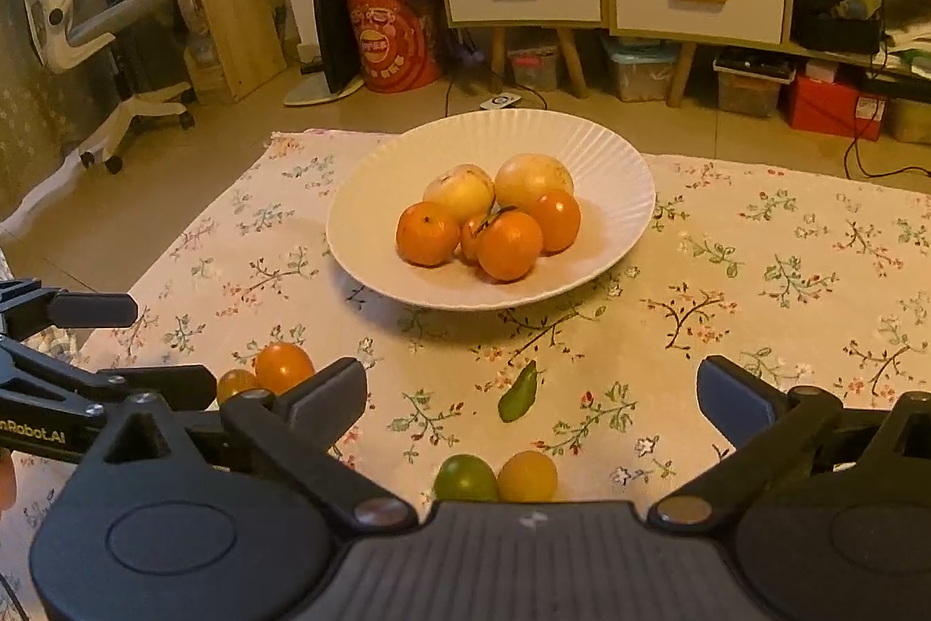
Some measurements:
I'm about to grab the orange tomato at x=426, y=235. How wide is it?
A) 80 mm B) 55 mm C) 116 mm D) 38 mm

D) 38 mm

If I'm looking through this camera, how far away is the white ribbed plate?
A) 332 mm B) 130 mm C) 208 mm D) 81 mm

A) 332 mm

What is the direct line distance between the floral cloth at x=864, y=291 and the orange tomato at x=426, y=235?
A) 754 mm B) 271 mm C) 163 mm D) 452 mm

B) 271 mm

